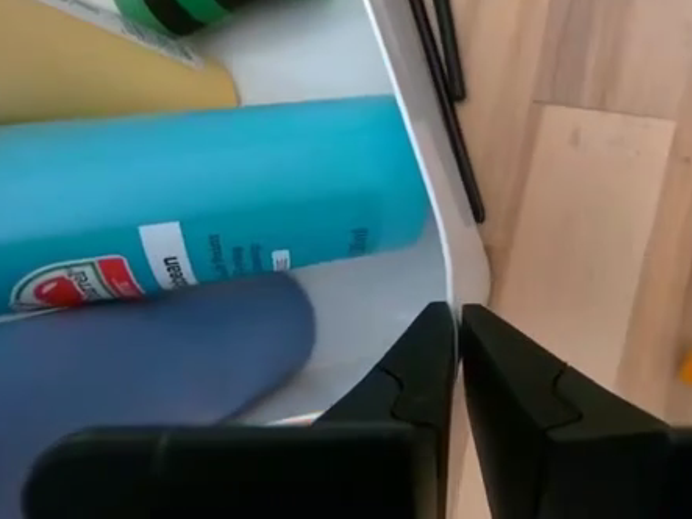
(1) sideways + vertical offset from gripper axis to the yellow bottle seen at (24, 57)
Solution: left 4.5 in; up 2.2 in
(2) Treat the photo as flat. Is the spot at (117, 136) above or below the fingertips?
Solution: above
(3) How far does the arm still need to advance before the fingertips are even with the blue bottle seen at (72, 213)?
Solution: ~0.4 in
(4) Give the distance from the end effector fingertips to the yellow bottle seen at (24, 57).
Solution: ~5.3 in
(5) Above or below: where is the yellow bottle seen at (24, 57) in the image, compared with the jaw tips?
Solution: above
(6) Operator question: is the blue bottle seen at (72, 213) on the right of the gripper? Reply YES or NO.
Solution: NO
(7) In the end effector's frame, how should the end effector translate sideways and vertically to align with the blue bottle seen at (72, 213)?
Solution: left 3.4 in; up 0.9 in
